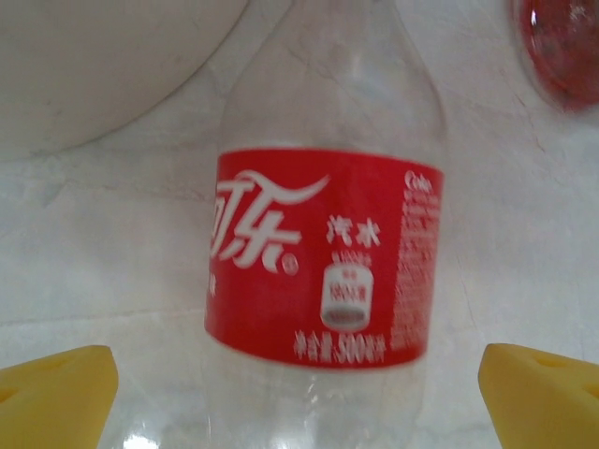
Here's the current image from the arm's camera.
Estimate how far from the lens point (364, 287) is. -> about 7.5 cm
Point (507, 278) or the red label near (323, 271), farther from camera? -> point (507, 278)
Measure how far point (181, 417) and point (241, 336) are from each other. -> about 8.0 cm
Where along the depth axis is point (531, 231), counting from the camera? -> about 13.8 cm
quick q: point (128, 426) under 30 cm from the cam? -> yep
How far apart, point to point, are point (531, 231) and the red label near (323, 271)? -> about 10.5 cm
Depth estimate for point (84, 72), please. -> about 9.3 cm
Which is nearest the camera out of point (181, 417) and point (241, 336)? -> point (241, 336)
